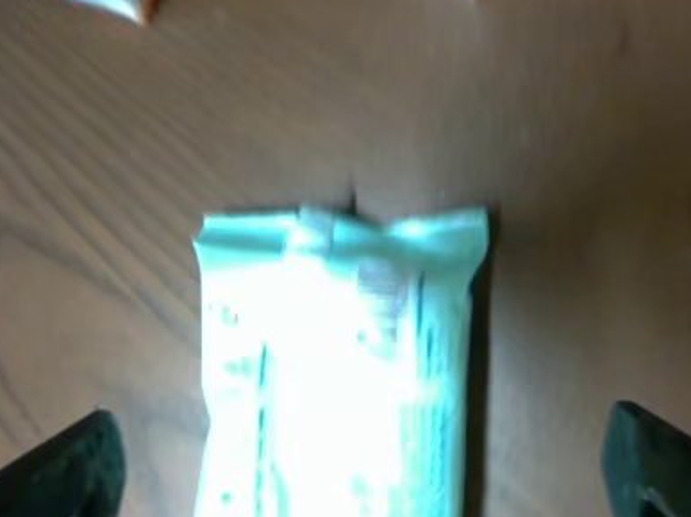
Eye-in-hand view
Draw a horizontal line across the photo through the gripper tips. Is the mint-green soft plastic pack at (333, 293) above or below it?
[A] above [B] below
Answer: [A] above
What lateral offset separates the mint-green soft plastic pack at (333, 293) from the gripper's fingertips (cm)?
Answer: 0.6 centimetres left
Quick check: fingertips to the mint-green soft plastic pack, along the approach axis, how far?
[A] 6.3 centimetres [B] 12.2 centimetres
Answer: [A] 6.3 centimetres
